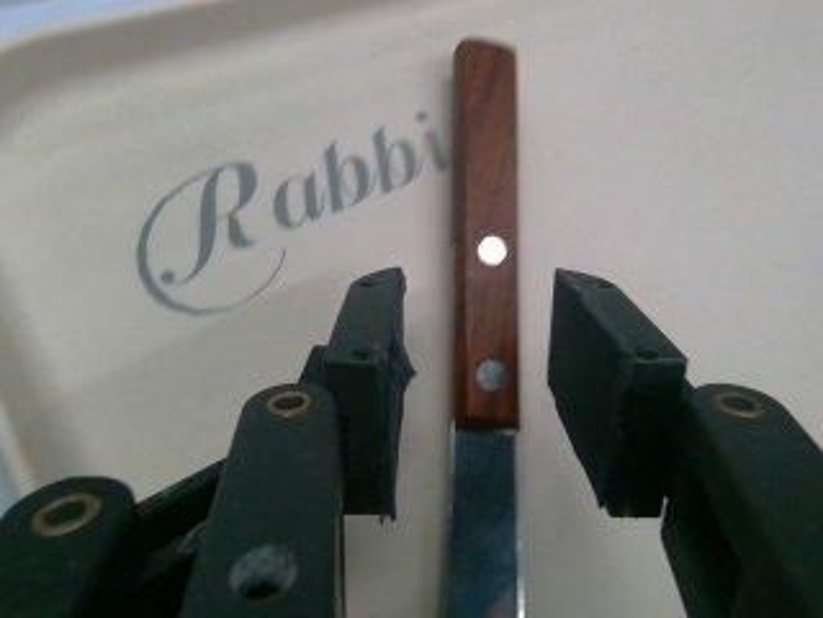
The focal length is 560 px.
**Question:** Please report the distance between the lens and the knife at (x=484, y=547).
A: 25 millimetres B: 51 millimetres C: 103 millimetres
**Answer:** C: 103 millimetres

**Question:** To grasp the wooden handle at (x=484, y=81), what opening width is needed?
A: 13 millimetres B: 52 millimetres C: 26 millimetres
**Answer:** A: 13 millimetres

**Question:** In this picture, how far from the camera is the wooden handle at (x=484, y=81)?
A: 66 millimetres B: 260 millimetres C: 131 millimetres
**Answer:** C: 131 millimetres

